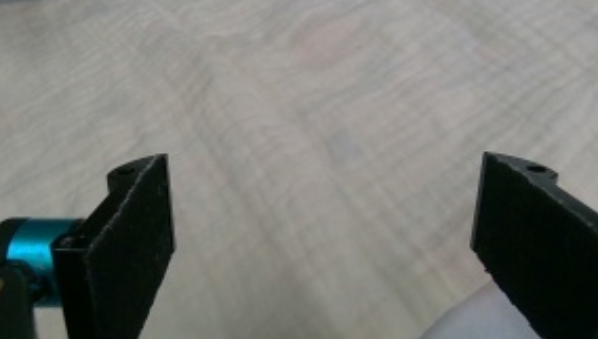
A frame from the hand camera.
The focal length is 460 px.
Prompt: What depth would a depth sensor at the camera report for pixel column 432, row 306? A rough figure will do.
Response: 6 inches

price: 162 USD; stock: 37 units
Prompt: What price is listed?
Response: The listed price is 162 USD.

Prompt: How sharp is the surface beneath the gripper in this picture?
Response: Rather soft and blurry

Prompt: From where the camera stands, is pixel column 352, row 38 or pixel column 154, row 276 closer?
Response: pixel column 154, row 276

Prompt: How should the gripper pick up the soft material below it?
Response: Pinch a raised fold gently

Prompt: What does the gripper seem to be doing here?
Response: Hovering open over crinkled fabric

Prompt: Which of pixel column 384, row 207 or the spot at column 335, row 104 is the shorter distance from the camera?
Response: pixel column 384, row 207

